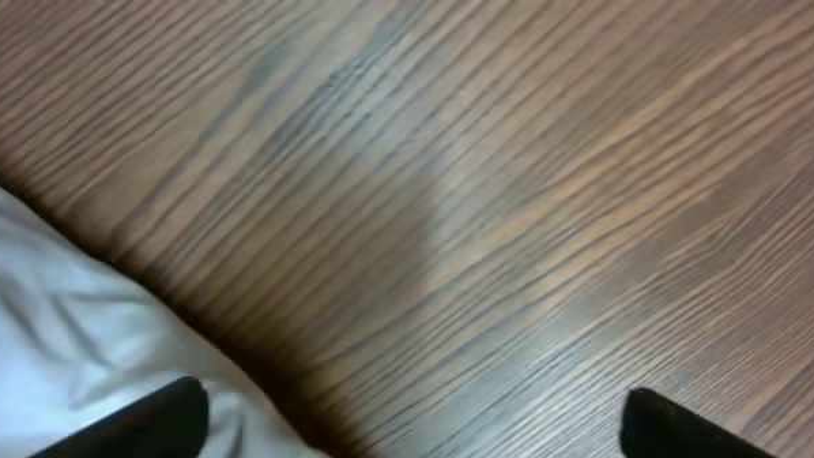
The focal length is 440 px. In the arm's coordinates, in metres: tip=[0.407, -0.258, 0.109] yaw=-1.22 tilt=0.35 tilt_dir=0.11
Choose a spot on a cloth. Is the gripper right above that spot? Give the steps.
Cloth: pixel (87, 345)
Spot straight below the gripper: (394, 292)
Gap right in the image ≈ -0.111 m
Gap up in the image ≈ -0.009 m
Image right, in the arm's axes = (cos(yaw), sin(yaw)) = (cos(-1.22), sin(-1.22)) = (0.344, -0.939)
Image up, in the arm's axes = (-sin(yaw), cos(yaw)) = (0.939, 0.344)
Move = gap right × image right + gap up × image up = -0.111 × (0.344, -0.939) + (-0.009) × (0.939, 0.344) = (-0.047, 0.101) m
Target = tip + move = (0.407, -0.258) + (-0.047, 0.101) = (0.360, -0.157) m
Length of the move = √((-0.047)² + 0.101²) = 0.111 m
Lined up (within 0.02 m)? 0.111 ≥ 0.02, so no
